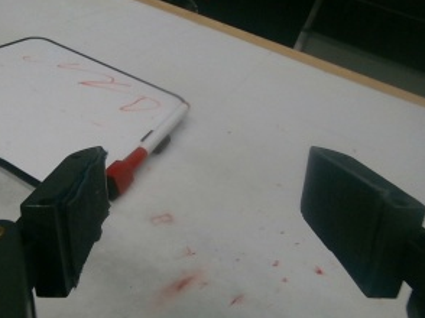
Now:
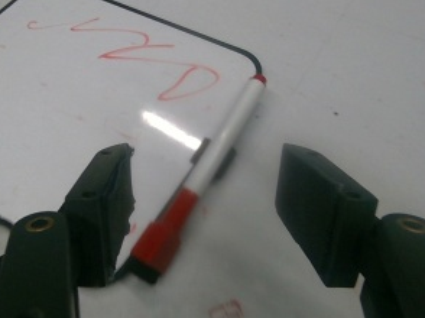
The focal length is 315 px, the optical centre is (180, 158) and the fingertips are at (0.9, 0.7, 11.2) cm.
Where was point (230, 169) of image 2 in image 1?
[165, 149]
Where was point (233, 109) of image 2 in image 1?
[169, 117]
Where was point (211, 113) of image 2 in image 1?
[154, 120]
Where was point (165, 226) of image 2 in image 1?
[126, 163]
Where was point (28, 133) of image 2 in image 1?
[21, 113]
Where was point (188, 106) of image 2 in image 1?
[139, 115]
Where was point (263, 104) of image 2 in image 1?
[186, 122]
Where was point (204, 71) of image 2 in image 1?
[150, 100]
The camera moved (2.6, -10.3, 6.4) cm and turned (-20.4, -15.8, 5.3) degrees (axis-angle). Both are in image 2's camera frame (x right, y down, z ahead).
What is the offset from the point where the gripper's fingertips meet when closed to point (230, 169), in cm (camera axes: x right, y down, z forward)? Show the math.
In image 1: (165, 149)
Lens distortion: small
Corrected for the turn = (165, 149) rotated by (20.4, 15.8, -5.3) degrees = (250, 25)
Shift in y = 25 - 169 = -144 px
Pixels from centre = 25 - 158 = -133 px
Depth = (focal length * move down - pixels from centre * move ahead) / shift = (315 * (-10.3) - (-133) * 6.4) / (-144) = (-3244.5 - (-851.2)) / (-144) = -2393.3 / (-144) = 16.6 cm
Right of the camera = (x - centre x) * depth / focal length = (230 - 180) * 16.6 / 315 = 2.6 cm
Down from the camera = (y - centre y) * depth / focal length = (169 - 158) * 16.6 / 315 = 0.6 cm
Offset = (right, down, depth) - fingertips = (2.6, 0.6, 16.6) - (0.9, 0.7, 11.2) = (1.7, -0.1, 5.4) cm
Is that point where the fingertips would close? no
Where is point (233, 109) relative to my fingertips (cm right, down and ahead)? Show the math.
In image 1: (169, 117)
Lens distortion: small
Corrected for the turn = (169, 117) rotated by (20.4, 15.8, -5.3) degrees = (252, -15)
Shift in y = -15 - 109 = -124 px
Pixels from centre = -15 - 158 = -173 px
Depth = (focal length * move down - pixels from centre * move ahead) / shift = (315 * (-10.3) - (-173) * 6.4) / (-124) = (-3244.5 - (-1107.2)) / (-124) = -2137.3 / (-124) = 17.2 cm
Right of the camera = (x - centre x) * depth / focal length = (233 - 180) * 17.2 / 315 = 2.9 cm
Down from the camera = (y - centre y) * depth / focal length = (109 - 158) * 17.2 / 315 = -2.7 cm
Offset = (right, down, depth) - fingertips = (2.9, -2.7, 17.2) - (0.9, 0.7, 11.2) = (2.0, -3.4, 6.0) cm
Is that point where the fingertips would close? no
